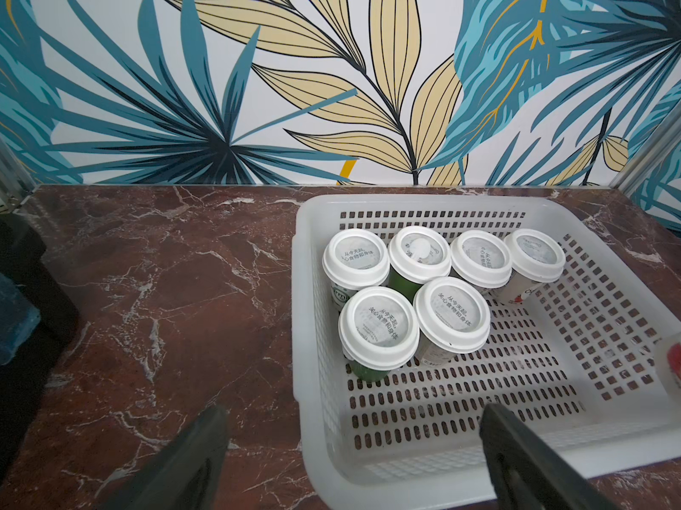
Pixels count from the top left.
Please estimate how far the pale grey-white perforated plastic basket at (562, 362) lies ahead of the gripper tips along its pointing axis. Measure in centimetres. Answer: About 18.6 centimetres along the axis.
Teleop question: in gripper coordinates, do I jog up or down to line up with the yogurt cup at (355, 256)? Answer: The gripper should go down.
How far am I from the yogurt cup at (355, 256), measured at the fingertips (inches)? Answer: It's 8.5 inches.
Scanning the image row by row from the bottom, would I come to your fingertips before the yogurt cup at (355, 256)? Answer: Yes.
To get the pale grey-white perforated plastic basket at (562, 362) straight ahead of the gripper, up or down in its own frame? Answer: Shift down.
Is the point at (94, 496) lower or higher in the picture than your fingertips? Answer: In the picture, the point at (94, 496) appears lower than the fingertips.
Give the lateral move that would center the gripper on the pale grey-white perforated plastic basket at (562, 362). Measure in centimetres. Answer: 24.9 centimetres right or so.
